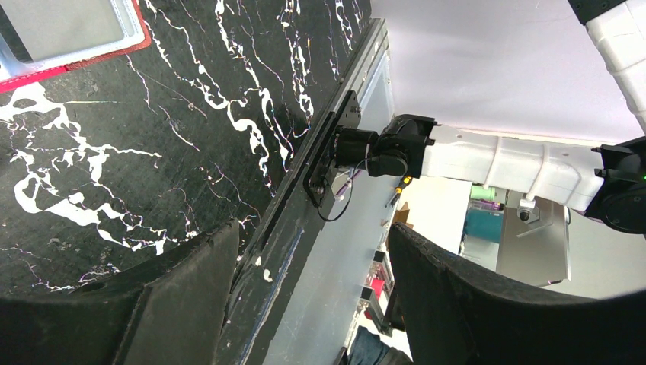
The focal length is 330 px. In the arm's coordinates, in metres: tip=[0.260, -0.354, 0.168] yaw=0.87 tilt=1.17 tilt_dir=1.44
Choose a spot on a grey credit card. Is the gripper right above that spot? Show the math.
Grey credit card: pixel (50, 28)
Spot straight below the gripper: (104, 175)
Error right in the picture ≈ -0.017 m
Error up in the picture ≈ 0.085 m
Picture right, in the arm's axes = (cos(yaw), sin(yaw)) = (cos(0.87), sin(0.87)) = (0.645, 0.764)
Picture up, in the arm's axes = (-sin(yaw), cos(yaw)) = (-0.764, 0.645)
Move = error right × picture right + error up × picture up = -0.017 × (0.645, 0.764) + 0.085 × (-0.764, 0.645) = (-0.076, 0.042) m
Target = tip + move = (0.260, -0.354) + (-0.076, 0.042) = (0.184, -0.312) m
Length of the move = √((-0.076)² + 0.042²) = 0.087 m
Lined up (within 0.02 m)? 0.087 ≥ 0.02, so no
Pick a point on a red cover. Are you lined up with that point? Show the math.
Red cover: pixel (19, 81)
Spot straight below the gripper: (104, 175)
Error right in the picture ≈ -0.030 m
Error up in the picture ≈ 0.060 m
Picture right, in the arm's axes = (cos(yaw), sin(yaw)) = (cos(0.87), sin(0.87)) = (0.645, 0.764)
Picture up, in the arm's axes = (-sin(yaw), cos(yaw)) = (-0.764, 0.645)
Move = error right × picture right + error up × picture up = -0.030 × (0.645, 0.764) + 0.060 × (-0.764, 0.645) = (-0.065, 0.016) m
Target = tip + move = (0.260, -0.354) + (-0.065, 0.016) = (0.195, -0.338) m
Length of the move = √((-0.065)² + 0.016²) = 0.067 m
Lined up (within 0.02 m)? 0.067 ≥ 0.02, so no
